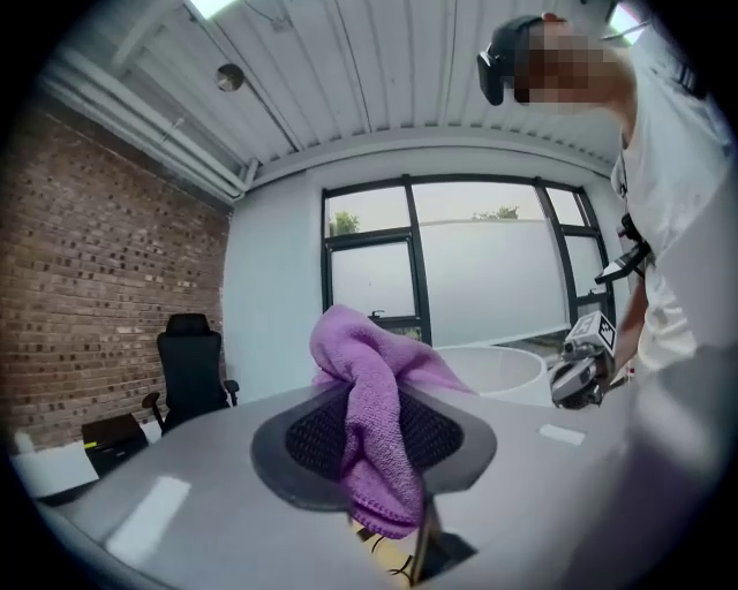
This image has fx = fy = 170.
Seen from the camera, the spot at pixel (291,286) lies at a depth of 144.6 cm.
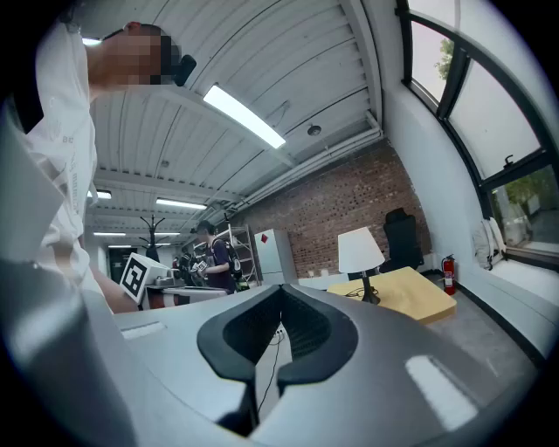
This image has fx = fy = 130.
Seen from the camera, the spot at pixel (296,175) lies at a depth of 267.5 cm.
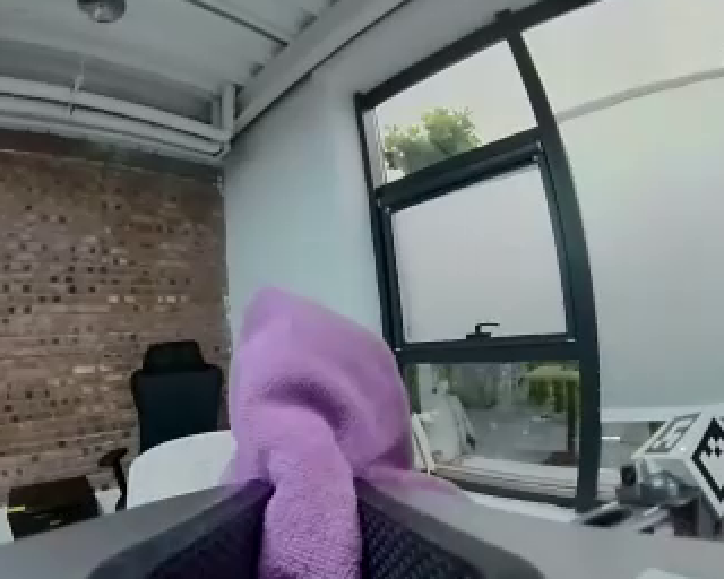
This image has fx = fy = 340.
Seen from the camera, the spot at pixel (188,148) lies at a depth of 201.9 cm.
